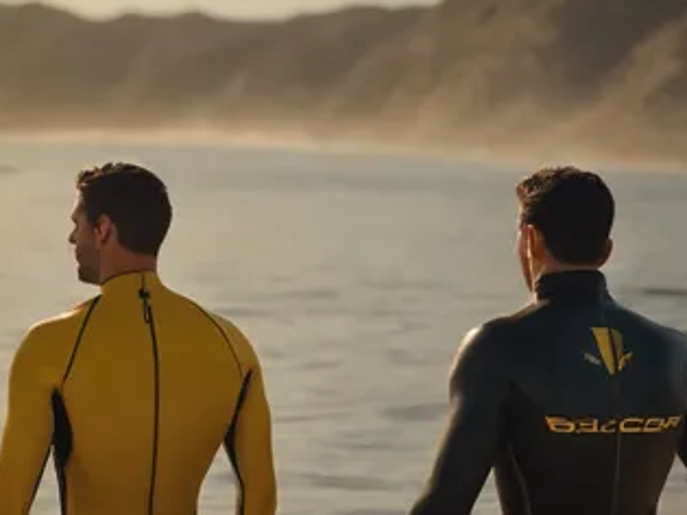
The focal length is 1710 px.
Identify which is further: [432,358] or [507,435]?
[432,358]

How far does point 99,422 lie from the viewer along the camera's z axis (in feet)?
17.5

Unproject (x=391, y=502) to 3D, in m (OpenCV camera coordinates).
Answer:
(0.32, 1.63, 11.39)

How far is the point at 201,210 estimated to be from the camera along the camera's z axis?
238 feet

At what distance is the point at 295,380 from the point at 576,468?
1378 centimetres

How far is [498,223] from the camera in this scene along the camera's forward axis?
62941 mm

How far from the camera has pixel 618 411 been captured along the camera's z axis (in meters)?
4.58

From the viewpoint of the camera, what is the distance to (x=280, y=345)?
72.4ft

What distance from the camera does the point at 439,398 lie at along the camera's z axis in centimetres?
1666

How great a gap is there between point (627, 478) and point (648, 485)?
82 millimetres

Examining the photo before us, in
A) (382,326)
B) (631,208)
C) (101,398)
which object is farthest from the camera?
(631,208)

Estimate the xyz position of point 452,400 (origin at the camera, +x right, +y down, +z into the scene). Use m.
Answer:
(0.29, 0.38, 4.56)

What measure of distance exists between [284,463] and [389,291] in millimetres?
18844

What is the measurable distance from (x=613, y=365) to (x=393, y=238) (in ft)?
155

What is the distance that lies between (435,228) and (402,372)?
1563 inches

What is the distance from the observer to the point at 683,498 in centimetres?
1078

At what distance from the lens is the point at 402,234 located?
54331mm

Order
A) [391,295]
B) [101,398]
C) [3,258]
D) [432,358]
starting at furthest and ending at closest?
1. [3,258]
2. [391,295]
3. [432,358]
4. [101,398]

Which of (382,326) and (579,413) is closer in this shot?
(579,413)

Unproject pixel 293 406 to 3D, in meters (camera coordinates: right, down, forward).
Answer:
(-0.47, 1.41, 16.18)

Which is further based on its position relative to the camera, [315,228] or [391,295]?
[315,228]

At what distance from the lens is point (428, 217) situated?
6713cm

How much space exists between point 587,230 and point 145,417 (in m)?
1.60
